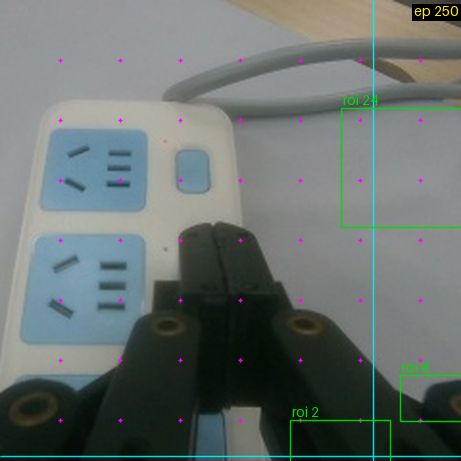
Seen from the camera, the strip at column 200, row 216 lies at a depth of five inches.
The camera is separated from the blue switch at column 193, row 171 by six inches.
